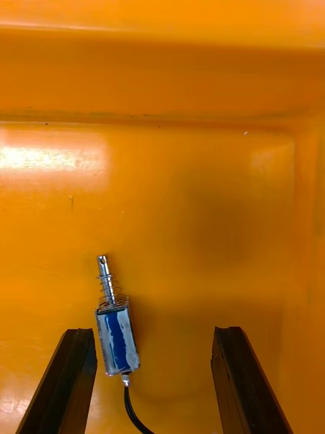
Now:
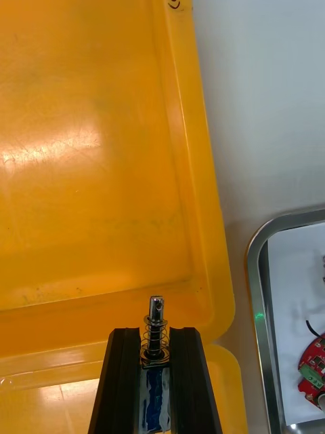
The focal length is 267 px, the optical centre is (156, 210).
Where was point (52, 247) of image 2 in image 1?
out of view
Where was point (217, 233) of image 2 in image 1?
out of view
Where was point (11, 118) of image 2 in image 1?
[32, 323]
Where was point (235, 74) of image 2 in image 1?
out of view
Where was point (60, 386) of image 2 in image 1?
out of view
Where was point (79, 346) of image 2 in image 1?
out of view
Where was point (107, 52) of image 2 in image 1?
[214, 252]
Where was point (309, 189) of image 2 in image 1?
out of view
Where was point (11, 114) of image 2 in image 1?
[32, 318]
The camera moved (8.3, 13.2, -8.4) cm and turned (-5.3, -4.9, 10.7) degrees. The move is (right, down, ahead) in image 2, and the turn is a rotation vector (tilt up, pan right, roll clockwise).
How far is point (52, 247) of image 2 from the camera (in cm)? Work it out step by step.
In image 1: out of view, so can't triangulate
Depth: about 24.4 cm
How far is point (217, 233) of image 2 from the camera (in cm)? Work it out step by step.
In image 1: out of view, so can't triangulate
Depth: about 17.5 cm
